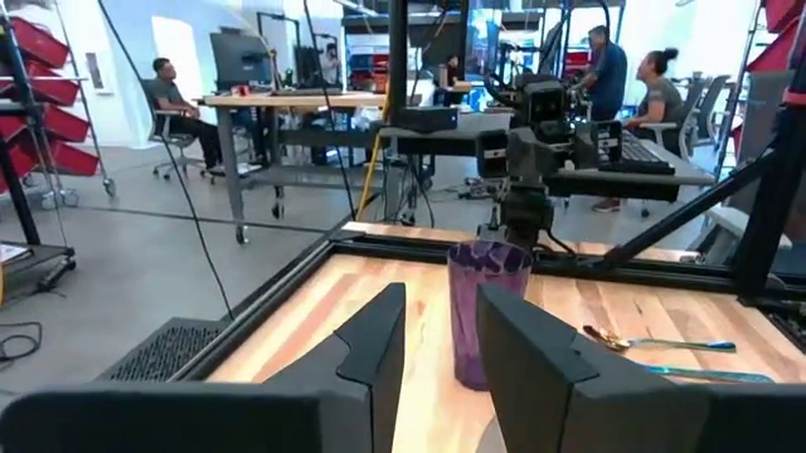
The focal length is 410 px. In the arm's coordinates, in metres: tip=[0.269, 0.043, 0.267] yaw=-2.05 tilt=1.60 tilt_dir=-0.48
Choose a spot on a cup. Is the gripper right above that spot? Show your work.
Cup: at (491, 259)
Where the gripper would land: below the image
Error right in the image ~ 0.087 m
Error up in the image ~ 0.337 m
Image right, in the arm's axes = (cos(yaw), sin(yaw)) = (cos(-2.05), sin(-2.05)) = (-0.461, -0.887)
Image up, in the arm's axes = (-sin(yaw), cos(yaw)) = (0.887, -0.461)
Move = error right * image right + error up * image up = 0.087 * (-0.461, -0.887) + 0.337 * (0.887, -0.461) = (0.259, -0.233) m
Goal = tip + move = (0.269, 0.043) + (0.259, -0.233) = (0.528, -0.190) m
Distance to move = sqrt(0.259**2 + (-0.233)**2) = 0.348 m
Lined up (within 0.02 m)? 0.348 >= 0.02, so no
